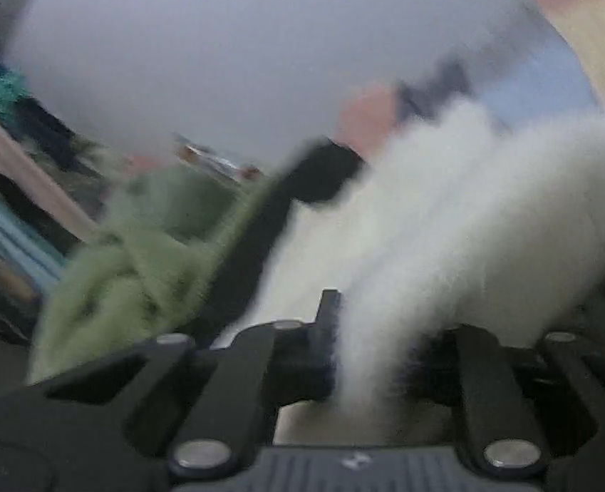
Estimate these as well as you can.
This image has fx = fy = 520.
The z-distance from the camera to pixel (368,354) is 0.099 meters.
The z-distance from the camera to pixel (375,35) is 1.776 meters.
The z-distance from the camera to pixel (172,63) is 2.068 meters.
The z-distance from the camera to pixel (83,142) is 2.312 meters.
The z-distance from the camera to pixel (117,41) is 2.064 meters.
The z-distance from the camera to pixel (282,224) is 0.793 meters.
